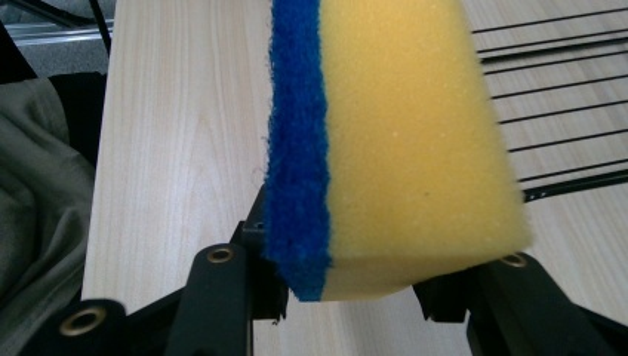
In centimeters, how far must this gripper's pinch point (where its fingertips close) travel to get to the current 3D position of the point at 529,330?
6.9

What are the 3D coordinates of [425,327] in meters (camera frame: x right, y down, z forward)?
(0.061, 0.081, 0.174)

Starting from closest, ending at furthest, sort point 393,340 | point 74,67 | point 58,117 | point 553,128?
point 393,340 → point 553,128 → point 58,117 → point 74,67

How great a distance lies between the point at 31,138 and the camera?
29.4 cm

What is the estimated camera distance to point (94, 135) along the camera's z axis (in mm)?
330

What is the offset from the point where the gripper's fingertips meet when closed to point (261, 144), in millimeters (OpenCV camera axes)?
(-44, -29, 107)

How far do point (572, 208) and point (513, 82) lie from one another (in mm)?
100

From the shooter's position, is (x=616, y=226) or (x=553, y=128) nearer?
(x=616, y=226)

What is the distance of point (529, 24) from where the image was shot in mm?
264

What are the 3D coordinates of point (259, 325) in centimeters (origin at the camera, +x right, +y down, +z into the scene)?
(-2.9, 8.0, 17.4)

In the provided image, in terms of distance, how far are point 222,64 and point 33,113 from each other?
21.2 cm

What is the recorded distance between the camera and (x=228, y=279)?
0.212ft

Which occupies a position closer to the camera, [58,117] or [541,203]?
[541,203]

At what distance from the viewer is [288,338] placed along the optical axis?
172mm

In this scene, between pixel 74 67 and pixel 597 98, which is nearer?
pixel 597 98

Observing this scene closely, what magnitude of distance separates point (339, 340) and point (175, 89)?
0.203m

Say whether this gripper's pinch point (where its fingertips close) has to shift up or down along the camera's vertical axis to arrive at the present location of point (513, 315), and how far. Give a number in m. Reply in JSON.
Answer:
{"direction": "down", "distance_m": 0.017}

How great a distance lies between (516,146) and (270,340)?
0.658 ft

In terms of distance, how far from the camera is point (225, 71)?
0.245 m

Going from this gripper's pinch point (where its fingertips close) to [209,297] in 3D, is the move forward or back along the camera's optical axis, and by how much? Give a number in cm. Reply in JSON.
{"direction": "back", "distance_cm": 5.3}

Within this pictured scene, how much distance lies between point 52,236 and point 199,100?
0.195 metres

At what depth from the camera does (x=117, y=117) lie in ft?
0.746

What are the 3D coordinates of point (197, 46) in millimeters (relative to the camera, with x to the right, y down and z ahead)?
(-92, -104, 255)

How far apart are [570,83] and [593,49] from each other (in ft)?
0.142

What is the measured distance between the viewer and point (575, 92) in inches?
9.29

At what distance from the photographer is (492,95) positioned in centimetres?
23.6

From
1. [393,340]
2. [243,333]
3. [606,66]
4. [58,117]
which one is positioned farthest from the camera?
[58,117]
